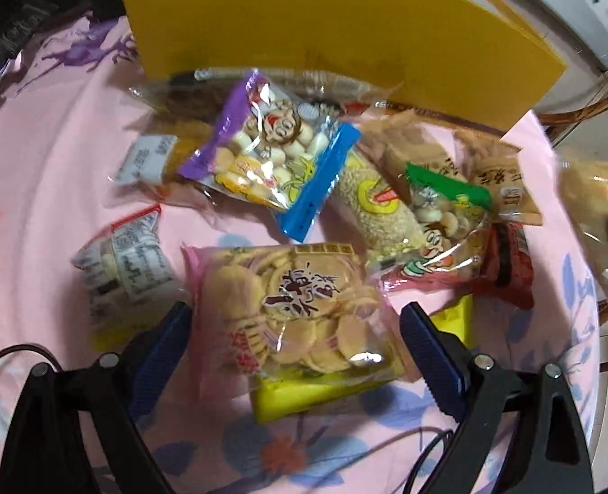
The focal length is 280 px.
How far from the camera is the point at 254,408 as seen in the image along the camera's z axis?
0.383ft

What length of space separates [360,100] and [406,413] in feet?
0.613

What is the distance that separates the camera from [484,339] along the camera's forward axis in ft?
0.492

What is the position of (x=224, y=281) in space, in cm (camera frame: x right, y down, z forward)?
(-3.5, 1.5, 11.8)

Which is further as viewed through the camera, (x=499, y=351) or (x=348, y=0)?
(x=499, y=351)

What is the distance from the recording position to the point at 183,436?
4.37 inches

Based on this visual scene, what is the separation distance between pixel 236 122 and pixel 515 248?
0.621ft

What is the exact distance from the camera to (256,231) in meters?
0.152

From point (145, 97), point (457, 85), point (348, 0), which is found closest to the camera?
point (348, 0)

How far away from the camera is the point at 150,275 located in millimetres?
116

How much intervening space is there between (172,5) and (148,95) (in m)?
0.059

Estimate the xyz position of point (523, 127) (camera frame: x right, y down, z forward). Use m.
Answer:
(0.270, -0.138, 0.235)

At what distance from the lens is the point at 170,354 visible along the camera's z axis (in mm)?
84

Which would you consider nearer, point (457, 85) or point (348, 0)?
point (348, 0)

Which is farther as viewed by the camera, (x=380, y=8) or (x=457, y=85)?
(x=457, y=85)

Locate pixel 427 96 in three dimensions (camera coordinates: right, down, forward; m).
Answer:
(0.095, -0.112, 0.173)

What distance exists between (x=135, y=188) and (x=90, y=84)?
157 mm

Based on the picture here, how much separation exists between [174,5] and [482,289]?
0.251 metres

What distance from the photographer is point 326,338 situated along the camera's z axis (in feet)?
0.360

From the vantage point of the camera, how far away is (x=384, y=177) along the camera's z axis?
15.5 cm

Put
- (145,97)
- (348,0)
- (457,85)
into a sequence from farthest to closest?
(457,85) > (145,97) > (348,0)

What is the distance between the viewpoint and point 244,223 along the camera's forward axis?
153 millimetres

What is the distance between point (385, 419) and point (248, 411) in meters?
0.074
